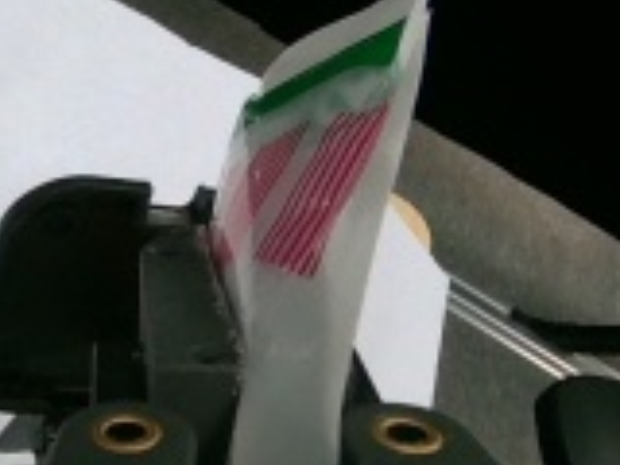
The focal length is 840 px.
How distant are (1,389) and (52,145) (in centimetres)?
21.2

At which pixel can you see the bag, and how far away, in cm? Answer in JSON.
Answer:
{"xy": [315, 203], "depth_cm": 8.9}

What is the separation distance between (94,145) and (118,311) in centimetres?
22.4

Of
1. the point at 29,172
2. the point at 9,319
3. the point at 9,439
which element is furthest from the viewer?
the point at 29,172

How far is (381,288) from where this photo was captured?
44.0cm

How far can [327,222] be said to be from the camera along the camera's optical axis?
86mm

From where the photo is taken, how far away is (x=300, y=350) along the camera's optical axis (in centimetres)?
8.1

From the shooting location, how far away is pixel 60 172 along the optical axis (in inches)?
14.93

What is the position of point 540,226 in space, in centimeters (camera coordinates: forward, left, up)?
(173.7, -43.0, 1.1)

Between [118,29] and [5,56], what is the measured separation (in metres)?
0.075

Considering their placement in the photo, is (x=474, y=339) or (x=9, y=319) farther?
(x=474, y=339)

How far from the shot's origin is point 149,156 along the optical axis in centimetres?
41.4

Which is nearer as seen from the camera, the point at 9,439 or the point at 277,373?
the point at 277,373

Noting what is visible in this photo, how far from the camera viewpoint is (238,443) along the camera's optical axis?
0.262 feet

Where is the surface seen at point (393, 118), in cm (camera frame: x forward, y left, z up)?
(8.4, -0.8, 1.1)

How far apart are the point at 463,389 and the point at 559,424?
940 mm

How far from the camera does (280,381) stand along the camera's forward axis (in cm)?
8.0

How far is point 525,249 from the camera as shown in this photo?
1.669 metres
